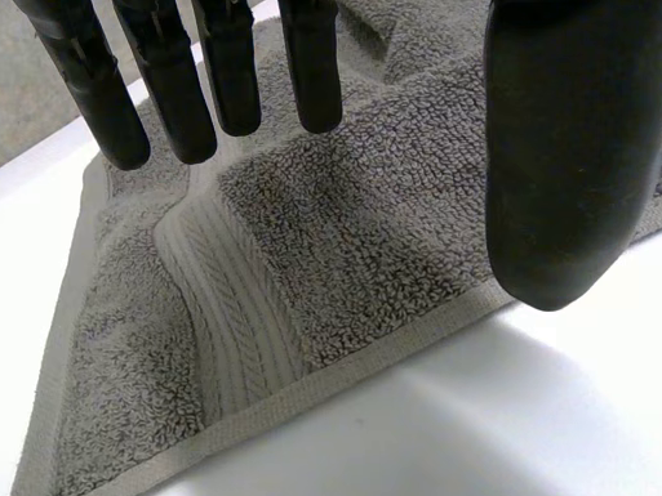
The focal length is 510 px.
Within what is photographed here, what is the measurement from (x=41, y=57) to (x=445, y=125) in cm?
56.6

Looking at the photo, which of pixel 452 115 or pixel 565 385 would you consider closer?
pixel 565 385

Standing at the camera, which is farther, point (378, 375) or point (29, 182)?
point (29, 182)

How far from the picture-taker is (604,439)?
11.0 cm

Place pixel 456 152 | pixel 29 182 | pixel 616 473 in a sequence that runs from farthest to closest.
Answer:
pixel 29 182, pixel 456 152, pixel 616 473

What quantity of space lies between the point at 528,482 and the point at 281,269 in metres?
0.09

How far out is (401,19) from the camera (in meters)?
0.26

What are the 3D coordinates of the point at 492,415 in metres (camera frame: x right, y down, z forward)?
(0.037, 0.039, 0.120)

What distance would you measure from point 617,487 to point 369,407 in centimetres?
5.4

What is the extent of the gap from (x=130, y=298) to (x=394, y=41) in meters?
0.17

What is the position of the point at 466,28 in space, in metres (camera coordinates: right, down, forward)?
(0.065, -0.105, 0.239)

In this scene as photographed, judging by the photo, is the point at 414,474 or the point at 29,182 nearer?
the point at 414,474

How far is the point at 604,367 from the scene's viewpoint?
0.391 feet

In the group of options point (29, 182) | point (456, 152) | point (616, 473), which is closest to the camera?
point (616, 473)

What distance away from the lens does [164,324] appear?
173mm

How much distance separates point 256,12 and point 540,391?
634 mm

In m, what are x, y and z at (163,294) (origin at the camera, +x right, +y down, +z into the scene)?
(-0.061, 0.017, 0.182)

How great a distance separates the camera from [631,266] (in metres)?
0.13

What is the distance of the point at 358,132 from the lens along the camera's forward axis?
18.5 cm

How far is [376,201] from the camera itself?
6.69 inches

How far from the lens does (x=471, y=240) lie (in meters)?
0.15

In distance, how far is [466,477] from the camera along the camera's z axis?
0.11 metres

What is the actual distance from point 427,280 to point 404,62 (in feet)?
0.44
